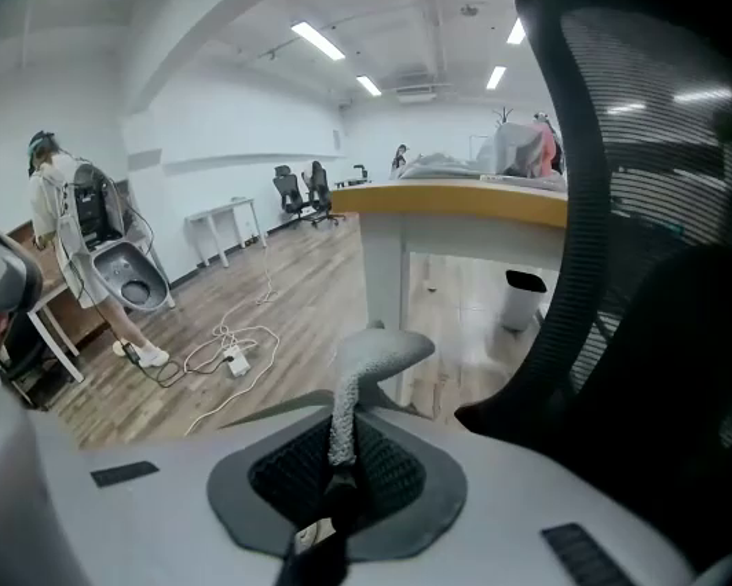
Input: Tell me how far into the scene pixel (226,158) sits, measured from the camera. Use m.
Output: Approx. 2.358 m.
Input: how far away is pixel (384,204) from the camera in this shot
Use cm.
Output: Approx. 19.0 cm.
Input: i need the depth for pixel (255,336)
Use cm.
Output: Approx. 115.4 cm.
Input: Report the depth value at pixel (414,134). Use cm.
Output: Approx. 428.0 cm.
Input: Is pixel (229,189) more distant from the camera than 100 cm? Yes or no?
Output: Yes.
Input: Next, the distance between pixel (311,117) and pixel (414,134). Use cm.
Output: Approx. 238.3 cm.
